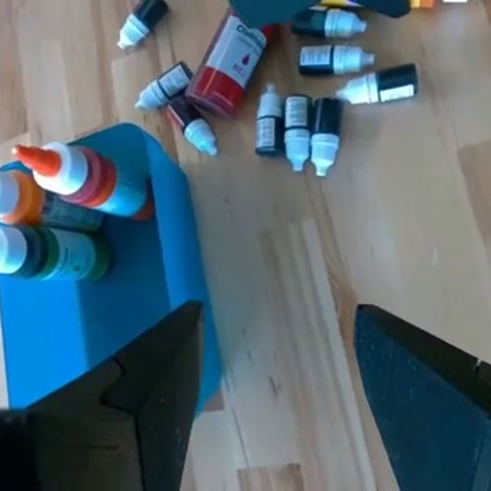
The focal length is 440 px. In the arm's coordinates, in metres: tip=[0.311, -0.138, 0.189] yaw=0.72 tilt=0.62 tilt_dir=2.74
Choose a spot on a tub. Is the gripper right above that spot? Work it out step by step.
Tub: pixel (135, 285)
Spot straight below the gripper: (350, 334)
Gap right in the picture ≈ -0.156 m
Gap up in the picture ≈ 0.037 m
Picture right, in the arm's axes = (cos(yaw), sin(yaw)) = (cos(0.72), sin(0.72)) = (0.752, 0.659)
Picture up, in the arm's axes = (-sin(yaw), cos(yaw)) = (-0.659, 0.752)
Move = gap right * picture right + gap up * picture up = -0.156 * (0.752, 0.659) + 0.037 * (-0.659, 0.752) = (-0.142, -0.075) m
Target = tip + move = (0.311, -0.138) + (-0.142, -0.075) = (0.169, -0.213) m
Distance to move = sqrt((-0.142)^2 + (-0.075)^2) = 0.161 m
Lined up (within 0.02 m)? 0.161 >= 0.02, so no
